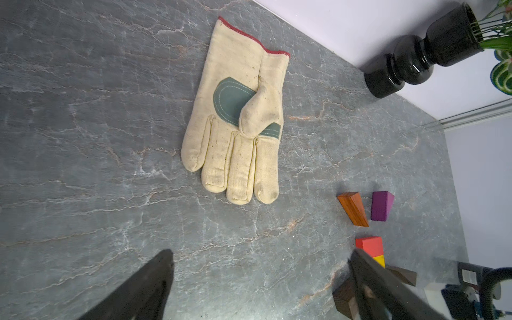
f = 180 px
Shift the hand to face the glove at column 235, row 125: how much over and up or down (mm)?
32 mm left; 12 mm up.

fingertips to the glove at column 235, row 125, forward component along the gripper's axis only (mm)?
Roughly 183 mm.

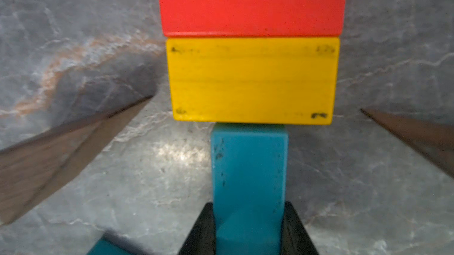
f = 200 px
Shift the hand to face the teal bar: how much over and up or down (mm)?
1 mm right; 35 mm up.

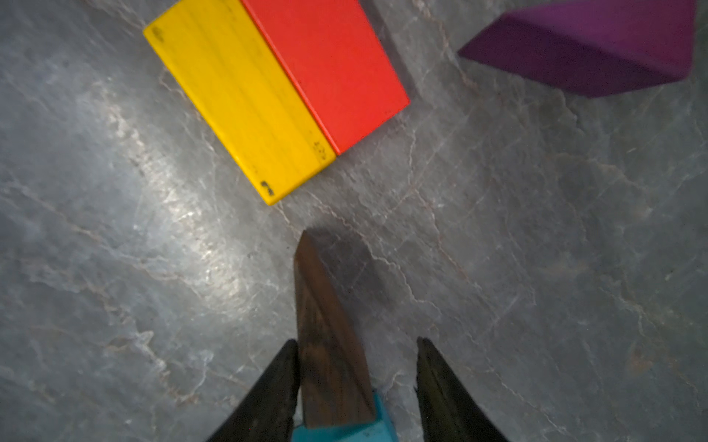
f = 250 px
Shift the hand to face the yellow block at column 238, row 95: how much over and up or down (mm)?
37 mm left; 85 mm up.

